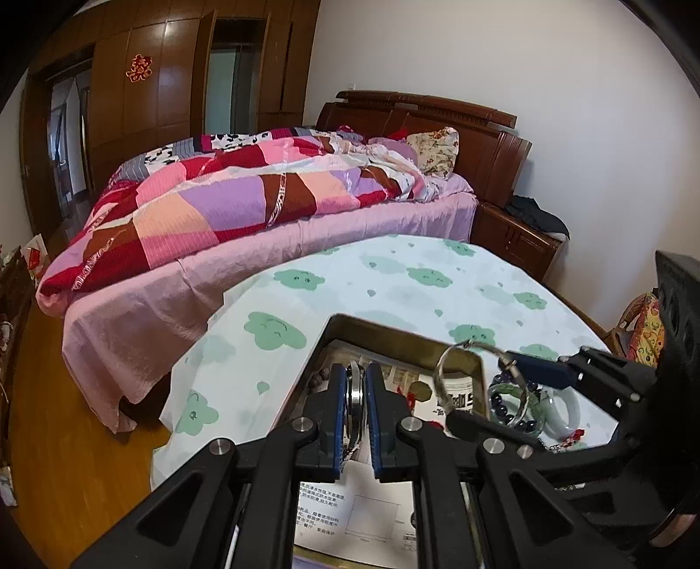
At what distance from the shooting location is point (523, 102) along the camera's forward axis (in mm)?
1091

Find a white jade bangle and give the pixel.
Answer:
(569,405)

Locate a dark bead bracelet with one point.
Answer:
[503,409]

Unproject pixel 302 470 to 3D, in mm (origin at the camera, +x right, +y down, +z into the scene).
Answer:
(-14, 48, 65)

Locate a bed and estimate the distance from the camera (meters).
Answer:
(263, 205), 0.721 meters

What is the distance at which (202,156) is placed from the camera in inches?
31.93

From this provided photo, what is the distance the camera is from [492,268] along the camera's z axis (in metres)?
0.431

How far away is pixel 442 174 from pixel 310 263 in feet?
4.381

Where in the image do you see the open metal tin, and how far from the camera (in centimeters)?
[396, 333], 24.0 centimeters

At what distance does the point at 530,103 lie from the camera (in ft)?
3.485

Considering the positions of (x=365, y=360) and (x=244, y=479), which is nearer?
(x=244, y=479)

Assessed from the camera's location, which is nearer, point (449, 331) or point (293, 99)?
point (449, 331)

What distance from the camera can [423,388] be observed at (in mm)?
240

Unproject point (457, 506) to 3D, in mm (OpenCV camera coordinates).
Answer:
(24, 46, 44)

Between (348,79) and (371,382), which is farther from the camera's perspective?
(348,79)

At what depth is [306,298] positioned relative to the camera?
31.2 cm

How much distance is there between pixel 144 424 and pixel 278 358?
0.842 metres

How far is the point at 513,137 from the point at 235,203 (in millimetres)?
1546

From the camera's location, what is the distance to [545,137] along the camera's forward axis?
43.60 inches

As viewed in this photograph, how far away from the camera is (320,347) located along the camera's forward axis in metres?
0.232

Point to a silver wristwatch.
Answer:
(355,398)

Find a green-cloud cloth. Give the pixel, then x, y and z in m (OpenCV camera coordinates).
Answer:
(394, 271), at (0.060, -0.044, 0.383)

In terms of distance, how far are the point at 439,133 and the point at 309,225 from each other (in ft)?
3.966
